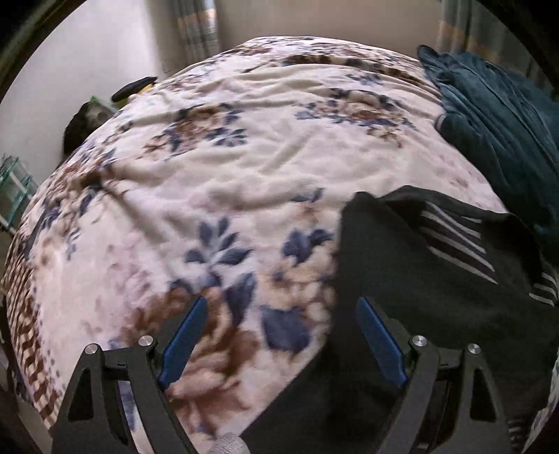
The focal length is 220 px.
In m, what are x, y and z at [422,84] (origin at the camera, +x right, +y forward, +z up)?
(0.446, 0.410, 0.481)

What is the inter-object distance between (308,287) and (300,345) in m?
0.052

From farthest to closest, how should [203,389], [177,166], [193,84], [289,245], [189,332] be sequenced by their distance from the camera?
1. [193,84]
2. [177,166]
3. [289,245]
4. [203,389]
5. [189,332]

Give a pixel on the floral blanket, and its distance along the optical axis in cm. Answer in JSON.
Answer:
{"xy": [244, 157], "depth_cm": 27.3}

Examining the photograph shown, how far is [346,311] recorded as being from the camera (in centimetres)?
16.6

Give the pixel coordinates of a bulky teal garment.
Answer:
[496, 122]

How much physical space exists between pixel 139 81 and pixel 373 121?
151.1 centimetres

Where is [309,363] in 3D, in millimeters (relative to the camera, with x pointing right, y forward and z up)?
(25, 154, -101)

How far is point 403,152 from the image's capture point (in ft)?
0.933

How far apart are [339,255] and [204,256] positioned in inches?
5.20

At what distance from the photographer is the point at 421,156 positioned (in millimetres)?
282

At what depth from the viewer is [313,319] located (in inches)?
6.85

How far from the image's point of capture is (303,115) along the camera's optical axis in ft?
1.080

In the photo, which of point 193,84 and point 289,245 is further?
point 193,84

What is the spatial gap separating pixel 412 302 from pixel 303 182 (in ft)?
0.584

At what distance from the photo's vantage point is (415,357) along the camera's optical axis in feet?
0.206

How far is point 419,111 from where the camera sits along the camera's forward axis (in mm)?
339

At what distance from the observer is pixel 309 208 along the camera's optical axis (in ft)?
0.755

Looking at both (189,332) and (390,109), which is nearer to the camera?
(189,332)
